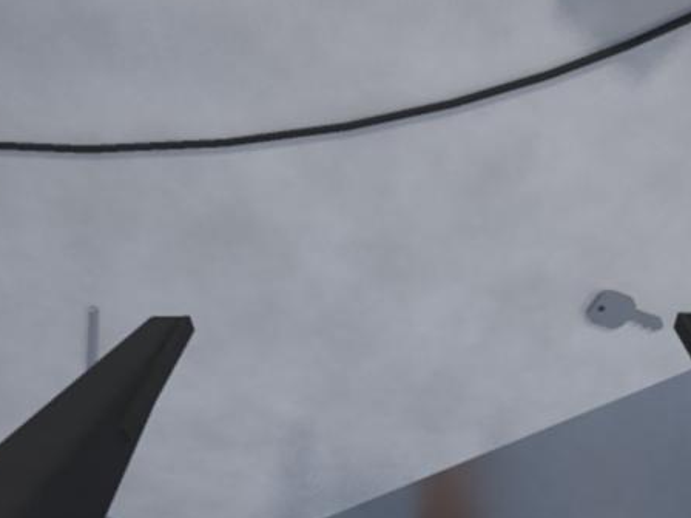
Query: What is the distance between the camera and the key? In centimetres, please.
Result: around 24.9 cm
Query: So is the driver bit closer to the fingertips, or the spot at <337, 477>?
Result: the driver bit
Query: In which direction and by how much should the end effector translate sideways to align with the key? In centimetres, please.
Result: right: 9.3 cm
